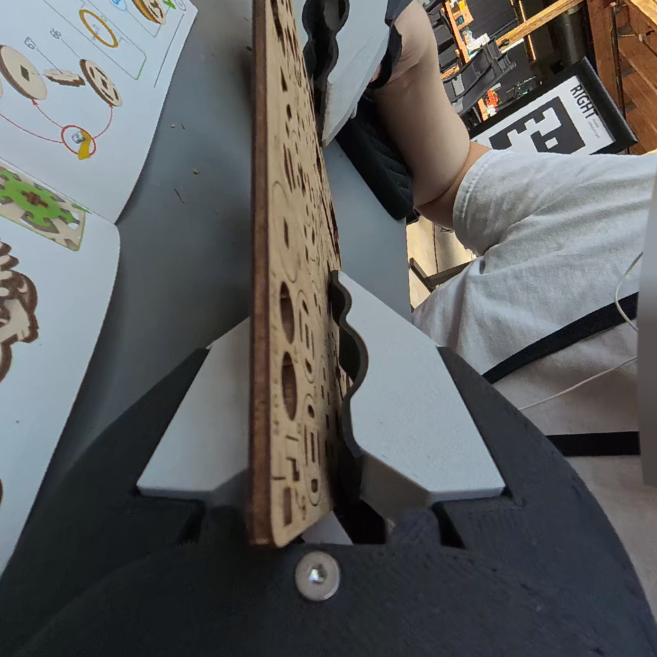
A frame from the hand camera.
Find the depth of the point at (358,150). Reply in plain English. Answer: In this image, the depth of the point at (358,150) is roughly 32.2 cm.
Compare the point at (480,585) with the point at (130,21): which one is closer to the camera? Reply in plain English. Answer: Between the point at (130,21) and the point at (480,585), the nearer to the camera turns out to be the point at (480,585).
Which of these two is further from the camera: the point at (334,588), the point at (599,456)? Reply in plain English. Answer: Of the point at (334,588) and the point at (599,456), the more remote from the camera is the point at (599,456).
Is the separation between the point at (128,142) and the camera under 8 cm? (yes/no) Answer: no
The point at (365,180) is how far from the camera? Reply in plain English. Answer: Along the camera's viewing axis, the point at (365,180) is 34.7 cm out.
